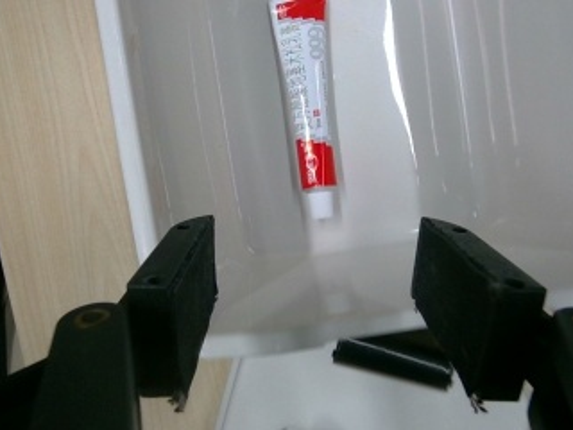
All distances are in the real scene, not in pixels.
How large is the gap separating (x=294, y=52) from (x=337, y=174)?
0.260ft

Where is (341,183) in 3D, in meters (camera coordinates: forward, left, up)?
(0.248, -0.034, 0.020)

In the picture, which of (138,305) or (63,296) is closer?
(138,305)

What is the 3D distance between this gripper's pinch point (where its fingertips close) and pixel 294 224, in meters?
0.137

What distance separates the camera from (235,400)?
0.229 meters

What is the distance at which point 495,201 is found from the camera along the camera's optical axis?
250 mm

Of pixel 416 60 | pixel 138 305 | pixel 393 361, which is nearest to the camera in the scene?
pixel 138 305

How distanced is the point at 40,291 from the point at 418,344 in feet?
0.795

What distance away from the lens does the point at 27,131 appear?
0.248 metres

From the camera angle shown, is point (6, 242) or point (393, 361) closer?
point (393, 361)

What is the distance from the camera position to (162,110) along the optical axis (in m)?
0.247

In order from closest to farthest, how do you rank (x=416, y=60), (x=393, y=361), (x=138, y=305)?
(x=138, y=305), (x=393, y=361), (x=416, y=60)

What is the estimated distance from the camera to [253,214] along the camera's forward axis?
9.79 inches

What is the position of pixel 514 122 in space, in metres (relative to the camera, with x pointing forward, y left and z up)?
(0.247, -0.144, 0.058)

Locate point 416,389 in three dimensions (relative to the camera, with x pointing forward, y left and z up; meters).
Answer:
(0.227, -0.075, -0.101)

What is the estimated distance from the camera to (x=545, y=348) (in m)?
0.068

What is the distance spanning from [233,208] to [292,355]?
0.316 ft

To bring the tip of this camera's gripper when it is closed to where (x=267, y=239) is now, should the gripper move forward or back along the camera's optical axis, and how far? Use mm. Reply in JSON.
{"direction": "forward", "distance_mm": 137}

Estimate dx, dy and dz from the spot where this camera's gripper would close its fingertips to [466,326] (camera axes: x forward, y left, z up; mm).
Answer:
(-33, -30, -16)

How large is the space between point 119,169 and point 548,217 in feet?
0.909

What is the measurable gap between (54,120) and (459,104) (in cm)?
25.9

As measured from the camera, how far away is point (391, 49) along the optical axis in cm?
24.5

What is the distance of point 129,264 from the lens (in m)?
0.252

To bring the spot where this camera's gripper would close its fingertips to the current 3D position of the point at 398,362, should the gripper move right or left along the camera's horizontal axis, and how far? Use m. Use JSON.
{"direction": "right", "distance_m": 0.058}

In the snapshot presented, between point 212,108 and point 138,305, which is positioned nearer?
point 138,305

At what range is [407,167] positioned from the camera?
0.815 ft

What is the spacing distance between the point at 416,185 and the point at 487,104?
6.7 cm
